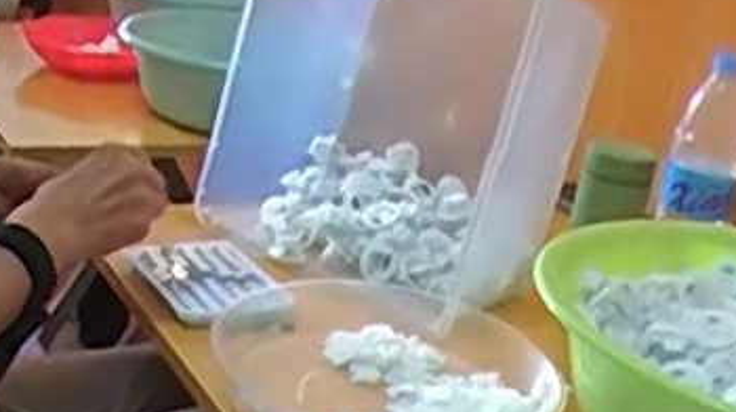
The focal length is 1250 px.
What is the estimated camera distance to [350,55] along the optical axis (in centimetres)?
103.1

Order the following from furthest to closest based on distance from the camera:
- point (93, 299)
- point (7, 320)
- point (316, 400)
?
point (93, 299)
point (316, 400)
point (7, 320)

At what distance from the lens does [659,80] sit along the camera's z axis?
1.118 m

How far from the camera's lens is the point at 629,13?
3.861 feet

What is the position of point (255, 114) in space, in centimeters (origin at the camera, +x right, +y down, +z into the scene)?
(-9.0, -7.3, 99.1)

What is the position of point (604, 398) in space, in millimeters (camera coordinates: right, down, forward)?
(141, 115, 758)

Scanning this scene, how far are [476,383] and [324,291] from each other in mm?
124

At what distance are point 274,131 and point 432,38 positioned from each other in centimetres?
14.7

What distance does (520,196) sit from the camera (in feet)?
2.878

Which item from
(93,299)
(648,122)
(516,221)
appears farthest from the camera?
(93,299)

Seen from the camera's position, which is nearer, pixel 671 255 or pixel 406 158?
pixel 671 255

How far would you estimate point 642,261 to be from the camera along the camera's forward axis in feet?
2.771

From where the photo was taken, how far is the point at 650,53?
112.9cm

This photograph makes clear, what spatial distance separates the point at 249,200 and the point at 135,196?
0.245 m

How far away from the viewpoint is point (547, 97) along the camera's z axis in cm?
84.1

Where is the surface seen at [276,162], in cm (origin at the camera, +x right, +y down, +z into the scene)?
(-7.5, -3.5, 102.4)

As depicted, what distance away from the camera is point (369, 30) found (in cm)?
100.5

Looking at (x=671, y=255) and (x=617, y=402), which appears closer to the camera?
(x=617, y=402)

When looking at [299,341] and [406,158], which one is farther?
[406,158]

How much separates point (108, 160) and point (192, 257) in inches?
6.79

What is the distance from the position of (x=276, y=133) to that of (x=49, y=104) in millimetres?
282

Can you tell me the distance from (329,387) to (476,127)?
0.892 ft

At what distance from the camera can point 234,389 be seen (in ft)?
2.529
